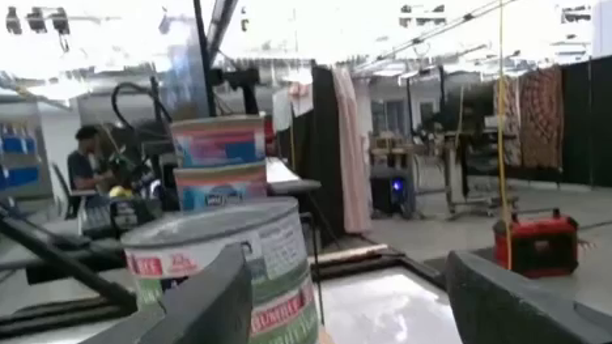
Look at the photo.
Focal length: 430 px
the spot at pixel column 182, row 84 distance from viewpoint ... 1.2 m
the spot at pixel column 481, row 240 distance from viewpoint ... 3.9 m
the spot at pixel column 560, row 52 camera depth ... 5.3 m
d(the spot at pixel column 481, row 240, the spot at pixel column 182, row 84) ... 3.5 m
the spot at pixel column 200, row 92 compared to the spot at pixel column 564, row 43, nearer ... The spot at pixel column 200, row 92
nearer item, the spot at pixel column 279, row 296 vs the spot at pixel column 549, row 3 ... The spot at pixel column 279, row 296
